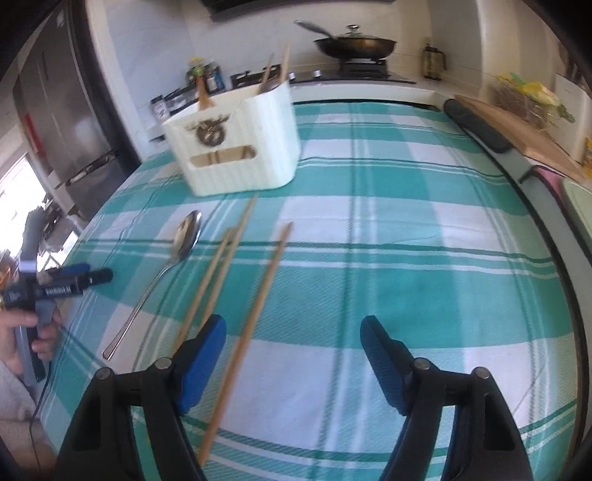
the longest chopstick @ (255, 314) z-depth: 17.6 cm
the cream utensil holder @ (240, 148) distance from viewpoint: 24.2 cm
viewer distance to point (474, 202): 21.3 cm
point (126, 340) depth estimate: 17.7 cm
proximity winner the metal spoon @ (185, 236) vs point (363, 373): point (363, 373)
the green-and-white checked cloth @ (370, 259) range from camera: 19.4 cm
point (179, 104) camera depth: 70.8 cm
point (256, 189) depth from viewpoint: 29.0 cm
